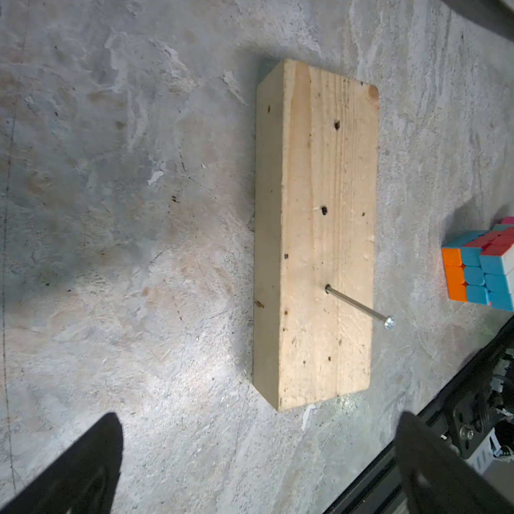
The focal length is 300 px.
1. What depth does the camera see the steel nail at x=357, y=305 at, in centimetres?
17.0 centimetres
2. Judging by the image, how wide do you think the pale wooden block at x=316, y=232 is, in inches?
3.4 inches
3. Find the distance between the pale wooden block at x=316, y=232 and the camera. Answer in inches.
7.5 inches
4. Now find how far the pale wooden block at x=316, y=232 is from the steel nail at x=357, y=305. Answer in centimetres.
4.9 centimetres
